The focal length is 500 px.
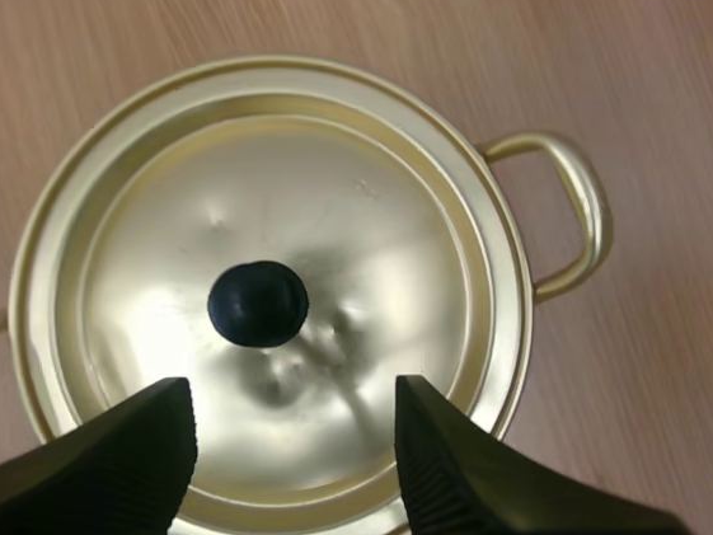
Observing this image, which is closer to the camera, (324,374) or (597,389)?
(324,374)

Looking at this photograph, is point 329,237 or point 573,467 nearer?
point 329,237

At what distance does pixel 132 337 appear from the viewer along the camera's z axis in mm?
168

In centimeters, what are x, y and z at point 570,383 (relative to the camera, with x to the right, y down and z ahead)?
(9.9, 5.4, 23.1)

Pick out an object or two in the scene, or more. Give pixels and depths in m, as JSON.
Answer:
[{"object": "gold lid", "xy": [350, 220], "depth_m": 0.167}]

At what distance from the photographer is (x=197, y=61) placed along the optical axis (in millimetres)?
238

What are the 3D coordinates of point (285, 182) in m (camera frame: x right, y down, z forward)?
(-0.025, -0.029, 0.170)

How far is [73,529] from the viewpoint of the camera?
0.07 meters

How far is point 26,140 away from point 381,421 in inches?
8.46

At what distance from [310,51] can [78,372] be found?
17.5 cm

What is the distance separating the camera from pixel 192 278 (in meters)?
0.17

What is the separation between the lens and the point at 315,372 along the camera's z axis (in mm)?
161

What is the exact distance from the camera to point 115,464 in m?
0.08

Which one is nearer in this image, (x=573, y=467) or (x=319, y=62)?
(x=319, y=62)

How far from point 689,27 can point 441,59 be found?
0.12 meters

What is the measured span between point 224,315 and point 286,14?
17.4cm

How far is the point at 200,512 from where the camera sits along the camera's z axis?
0.521ft

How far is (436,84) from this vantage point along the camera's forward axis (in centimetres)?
23.9
